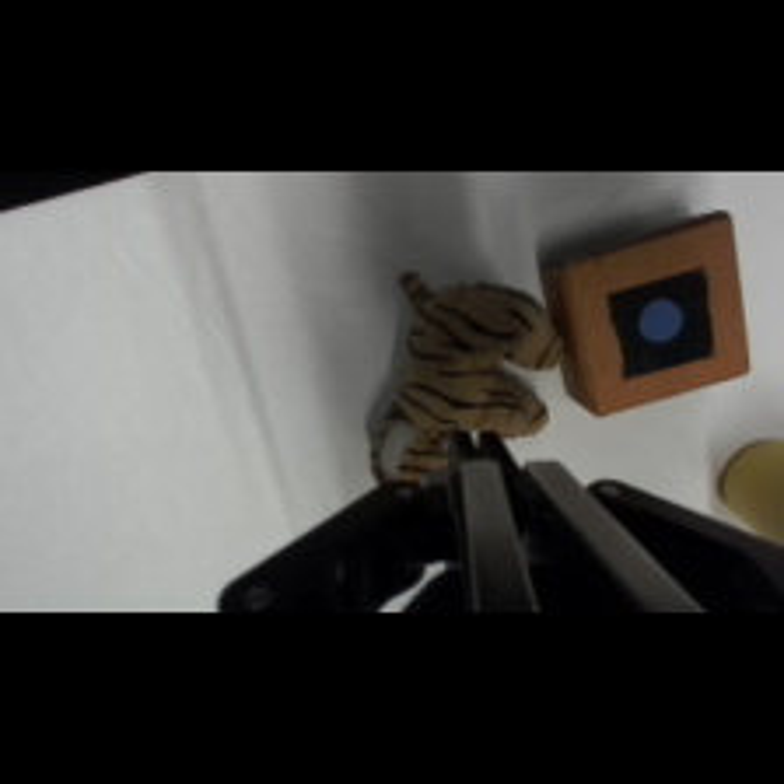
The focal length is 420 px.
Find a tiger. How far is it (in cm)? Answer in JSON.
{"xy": [460, 376], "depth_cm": 21.9}
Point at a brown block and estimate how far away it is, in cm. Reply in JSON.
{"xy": [645, 313], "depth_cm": 22.7}
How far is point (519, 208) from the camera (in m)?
0.251
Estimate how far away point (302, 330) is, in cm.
26.9
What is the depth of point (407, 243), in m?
0.256
